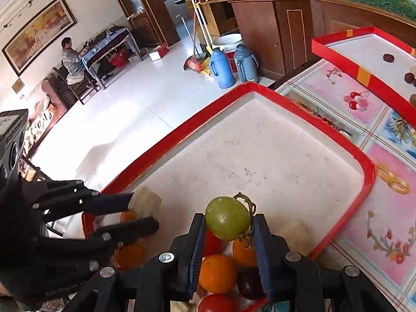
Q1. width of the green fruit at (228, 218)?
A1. 27 millimeters.

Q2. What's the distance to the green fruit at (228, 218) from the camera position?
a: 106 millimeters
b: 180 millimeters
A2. a

